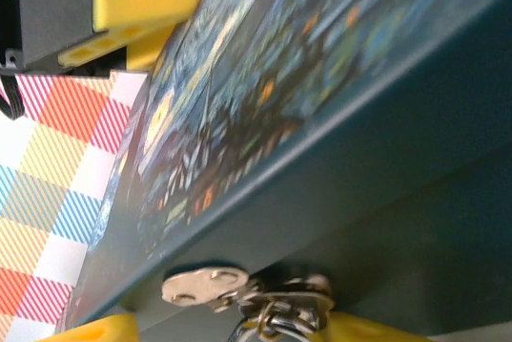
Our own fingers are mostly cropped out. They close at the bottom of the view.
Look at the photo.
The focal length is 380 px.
up/down in my cam frame to face the small metal latch at x=292, y=308
up
In this wrist-cam shot, is the small metal latch at x=292, y=308 on the left or the right side of the fingers?
right
